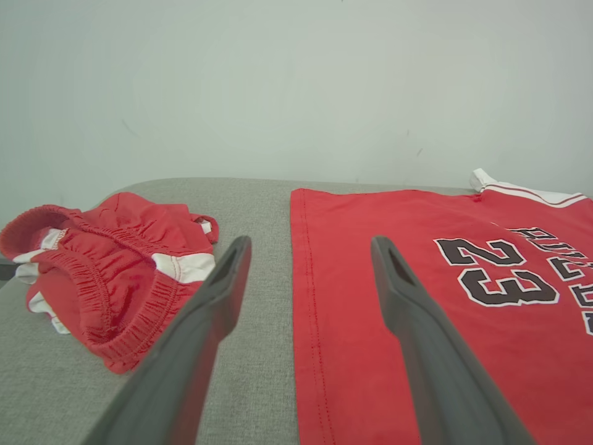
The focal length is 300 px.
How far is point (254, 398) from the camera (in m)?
0.177
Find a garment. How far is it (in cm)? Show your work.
Pixel: (114, 260)
Endpoints: (51, 321), (146, 200)
Apparent size = sqrt((146 - 51)^2 + (321 - 200)^2) = 154 px
Physical size ≈ 12.1 cm
Depth = focal length * physical size / apparent size = 300 * 12.1 / 154 = 23.6 cm
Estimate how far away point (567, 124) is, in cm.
56.6
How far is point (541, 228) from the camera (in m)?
0.332
